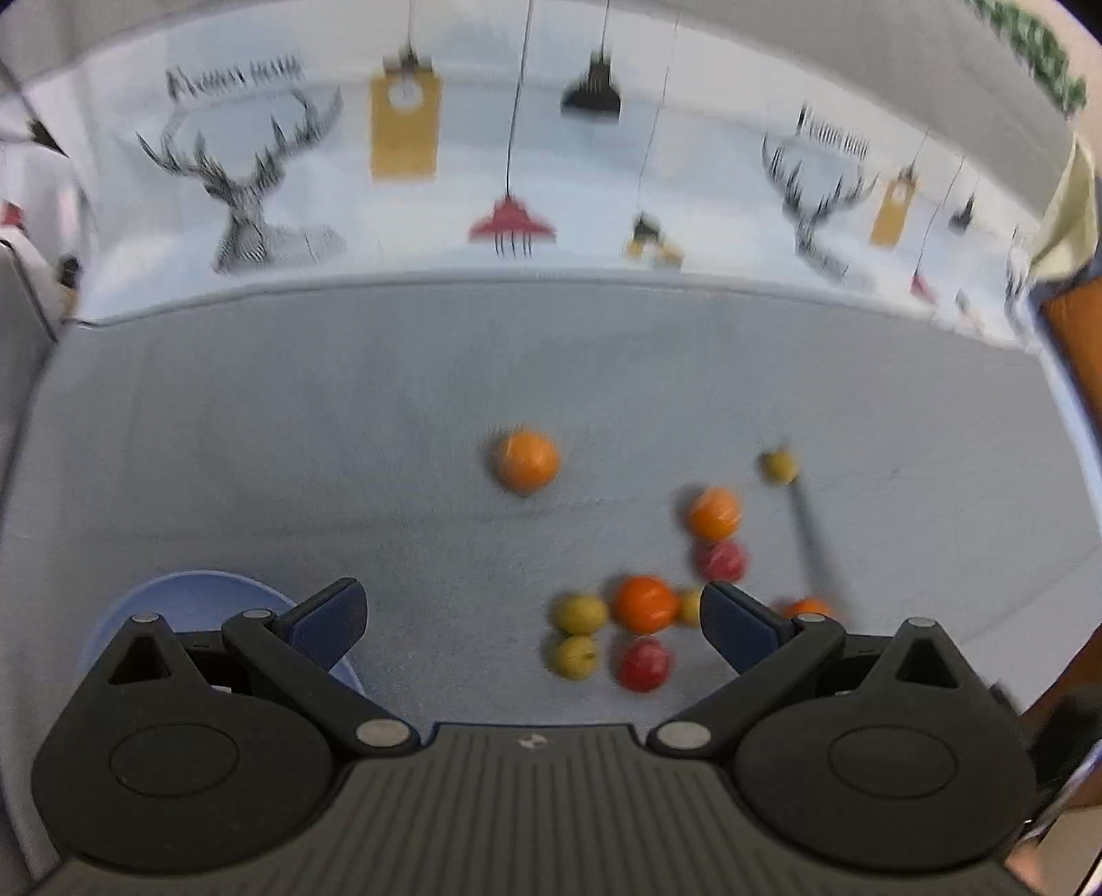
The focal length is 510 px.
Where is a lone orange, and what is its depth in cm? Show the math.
Position in the image: (526, 460)
Edge pixels: (511, 490), (543, 434)
Apparent span = √((543 − 511)² + (490 − 434)²) = 64 px
True span ≈ 4.0 cm
Depth = focal length × true span / apparent span = 510 × 4.0 / 64 = 31.9 cm
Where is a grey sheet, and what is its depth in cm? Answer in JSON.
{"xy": [275, 427], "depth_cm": 31.3}
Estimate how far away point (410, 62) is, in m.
0.320
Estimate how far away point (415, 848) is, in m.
0.040
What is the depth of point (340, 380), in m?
0.337
